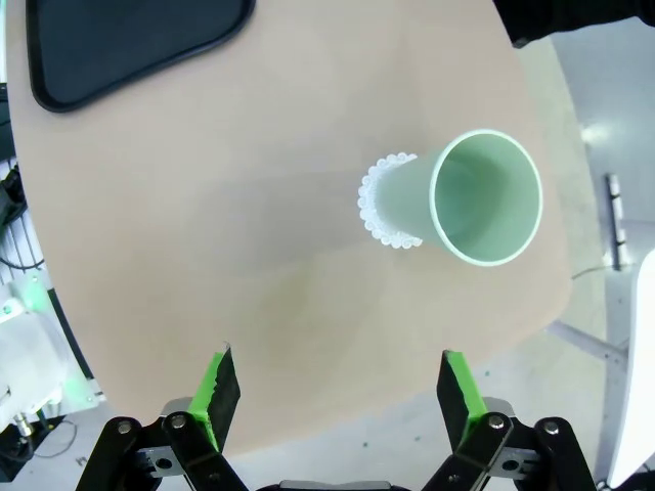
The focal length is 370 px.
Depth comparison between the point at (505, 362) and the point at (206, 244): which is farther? the point at (505, 362)
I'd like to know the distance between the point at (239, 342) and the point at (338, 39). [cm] 33.0 centimeters
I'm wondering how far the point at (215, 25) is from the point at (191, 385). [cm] 38.0 centimeters
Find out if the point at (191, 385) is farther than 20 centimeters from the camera yes
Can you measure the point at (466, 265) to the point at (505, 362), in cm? 134.3 centimeters
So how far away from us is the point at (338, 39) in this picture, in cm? 34.0 centimeters
